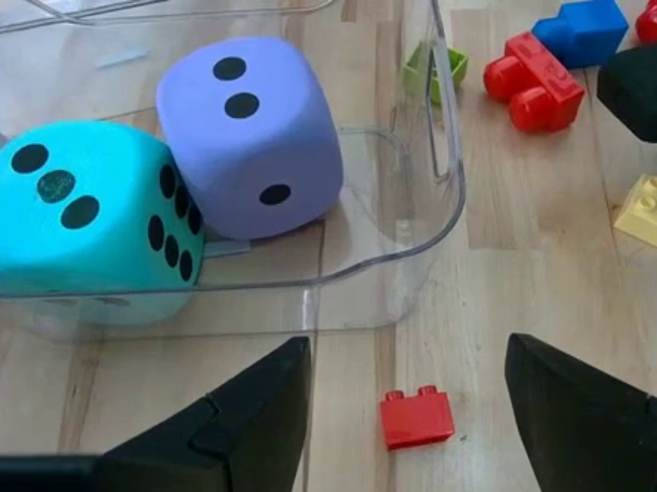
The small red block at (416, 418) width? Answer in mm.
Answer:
It's about 31 mm across.
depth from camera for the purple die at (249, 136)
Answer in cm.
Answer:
Maybe 22.4 cm.
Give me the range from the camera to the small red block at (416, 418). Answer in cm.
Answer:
I'd say 21.7 cm.
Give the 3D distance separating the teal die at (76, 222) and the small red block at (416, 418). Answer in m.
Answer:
Straight line: 0.173 m.
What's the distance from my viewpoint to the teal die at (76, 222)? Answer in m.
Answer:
0.206 m from the camera.
